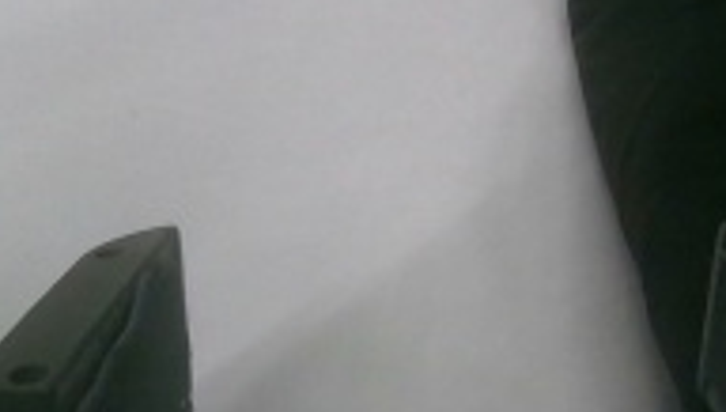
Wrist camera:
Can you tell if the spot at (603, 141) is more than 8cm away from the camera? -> yes
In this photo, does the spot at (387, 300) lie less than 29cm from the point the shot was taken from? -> yes
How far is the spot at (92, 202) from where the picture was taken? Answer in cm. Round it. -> ~14cm
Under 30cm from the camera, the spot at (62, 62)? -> yes
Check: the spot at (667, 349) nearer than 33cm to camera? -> yes
